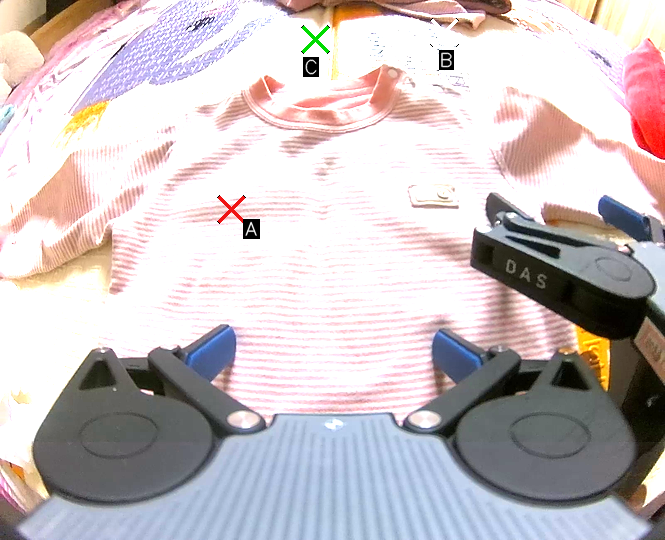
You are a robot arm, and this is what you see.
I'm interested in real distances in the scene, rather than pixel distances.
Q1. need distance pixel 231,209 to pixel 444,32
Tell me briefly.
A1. It comes to 35.5 centimetres.

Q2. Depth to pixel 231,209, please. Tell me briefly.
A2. 18.8 centimetres from the camera.

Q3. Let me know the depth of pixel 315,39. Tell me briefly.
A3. 30.0 centimetres.

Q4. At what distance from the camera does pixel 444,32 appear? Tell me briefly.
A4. Around 30.4 centimetres.

